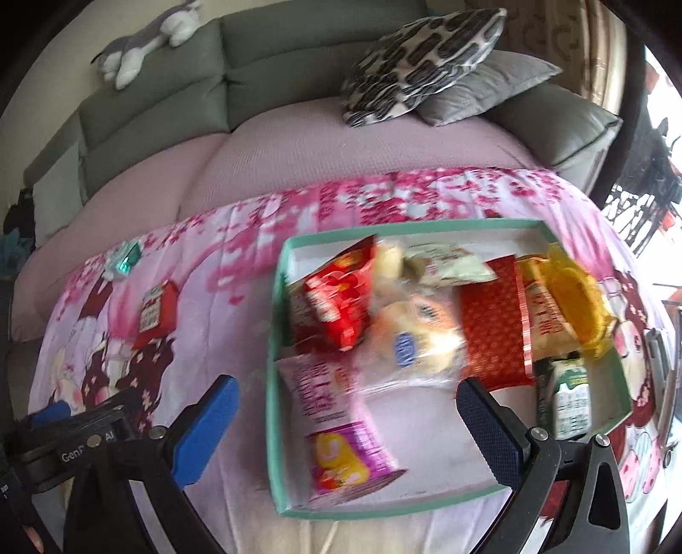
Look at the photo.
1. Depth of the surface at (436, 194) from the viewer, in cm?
30.4
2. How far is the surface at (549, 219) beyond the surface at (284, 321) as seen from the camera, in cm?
6.4
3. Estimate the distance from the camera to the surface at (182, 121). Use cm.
62.6
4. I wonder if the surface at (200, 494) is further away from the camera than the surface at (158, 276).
No
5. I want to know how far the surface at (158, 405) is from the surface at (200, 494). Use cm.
9.5
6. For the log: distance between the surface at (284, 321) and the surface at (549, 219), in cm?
35.6
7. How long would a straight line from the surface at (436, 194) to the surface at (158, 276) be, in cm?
37.8
